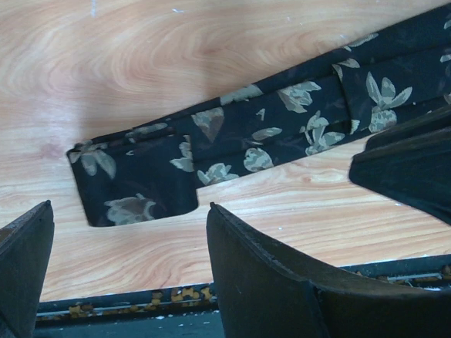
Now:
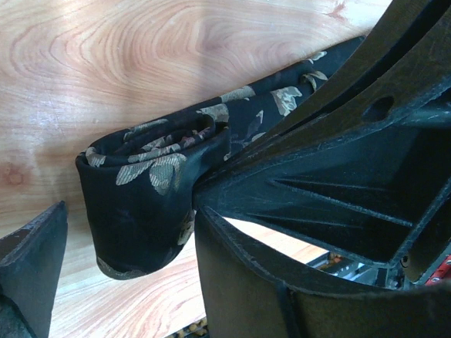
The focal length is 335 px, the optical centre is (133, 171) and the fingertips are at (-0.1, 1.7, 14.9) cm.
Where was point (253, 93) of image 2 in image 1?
[259, 92]
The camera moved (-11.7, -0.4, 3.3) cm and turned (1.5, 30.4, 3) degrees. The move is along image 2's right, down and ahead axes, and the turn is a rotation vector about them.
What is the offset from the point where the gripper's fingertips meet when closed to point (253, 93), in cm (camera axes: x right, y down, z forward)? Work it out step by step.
In image 1: (259, 92)
Lens distortion: small
Corrected for the turn = (259, 92) rotated by (-1.5, -30.4, -3) degrees = (71, 103)
Disparity in x = 71 - 253 = -182 px
Pixels from centre = 71 - 133 = -62 px
Depth = (focal length × move right - pixels from centre × move ahead) / disparity = (335 × (-11.7) - (-62) × 3.3) / (-182) = (-3919.5 - (-204.6)) / (-182) = -3714.9 / (-182) = 20.4 cm
Right of the camera = (x - centre x) × depth / focal length = (253 - 133) × 20.4 / 335 = 7.3 cm
Down from the camera = (y - centre y) × depth / focal length = (93 - 171) × 20.4 / 335 = -4.7 cm
Offset = (right, down, depth) - fingertips = (7.3, -4.7, 20.4) - (-0.1, 1.7, 14.9) = (7.4, -6.4, 5.5) cm
Is that point where the fingertips would close? no
